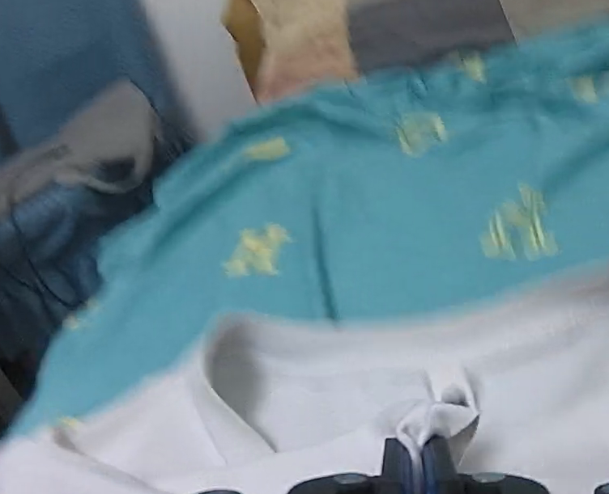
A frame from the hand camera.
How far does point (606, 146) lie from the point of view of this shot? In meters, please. It's roughly 0.374 m from the lens.
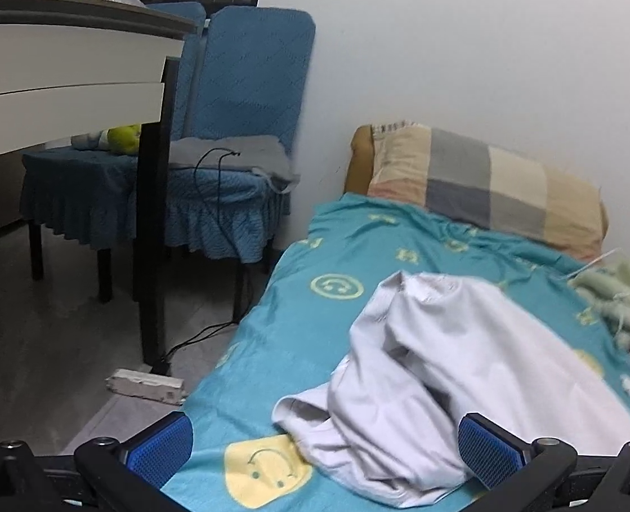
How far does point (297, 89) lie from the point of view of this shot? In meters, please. It's roughly 1.352 m from the lens.
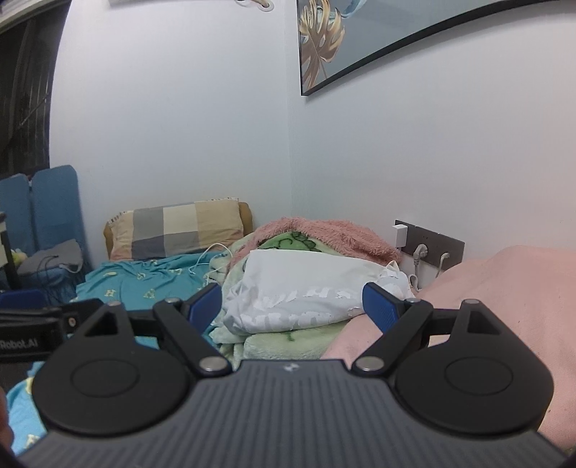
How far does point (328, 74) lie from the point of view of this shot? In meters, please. It's roughly 0.985 m from the lens.
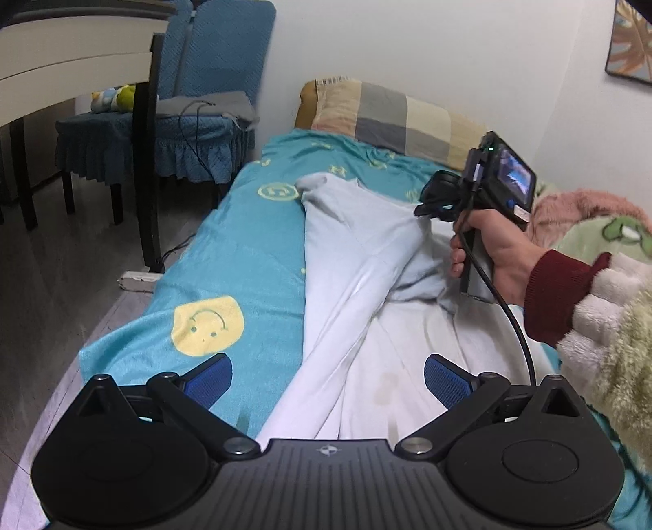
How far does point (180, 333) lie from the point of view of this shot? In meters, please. It's roughly 0.254 m from the lens.
